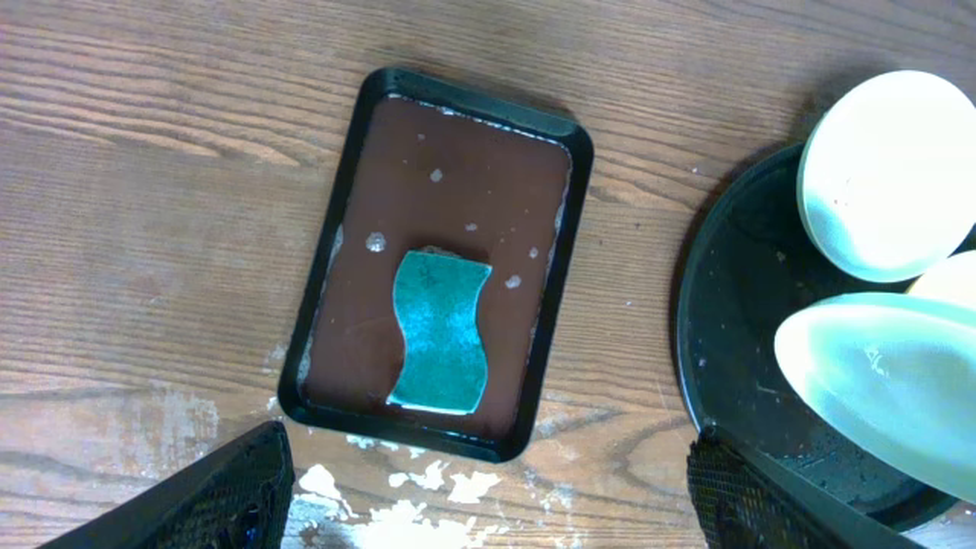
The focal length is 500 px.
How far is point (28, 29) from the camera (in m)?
0.369
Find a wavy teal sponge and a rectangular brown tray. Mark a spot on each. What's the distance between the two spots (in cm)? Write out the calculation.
Wavy teal sponge: at (444, 334), depth: about 38.1 cm
Rectangular brown tray: at (353, 215), depth: about 39.3 cm
Gap in the image plane: about 11.9 cm
Depth gap = 39.3 - 38.1 = 1.2 cm
Straight-line distance = sqrt(gap in the image plane^2 + depth gap^2) = sqrt(11.9^2 + 1.2^2) = 12.0 cm
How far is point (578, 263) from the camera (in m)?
0.430
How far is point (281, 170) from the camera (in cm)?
39.3
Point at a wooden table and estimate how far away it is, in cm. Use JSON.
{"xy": [154, 183], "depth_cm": 37.7}
